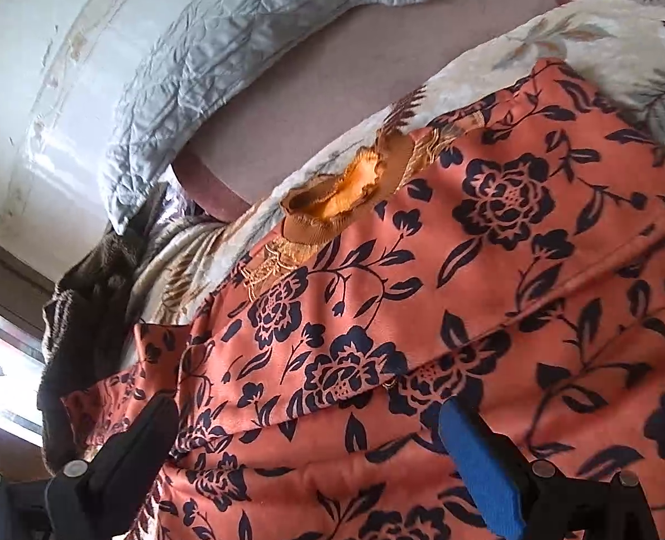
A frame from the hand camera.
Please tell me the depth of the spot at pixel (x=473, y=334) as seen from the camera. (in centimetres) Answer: Its depth is about 16.3 centimetres.
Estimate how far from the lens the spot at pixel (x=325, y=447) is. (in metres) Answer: I'd say 0.190 metres.
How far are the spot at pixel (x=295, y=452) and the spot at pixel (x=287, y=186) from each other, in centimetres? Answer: Somewhere around 36.6 centimetres.
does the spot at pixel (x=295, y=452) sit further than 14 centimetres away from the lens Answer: yes
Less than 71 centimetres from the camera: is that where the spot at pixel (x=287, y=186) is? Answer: yes
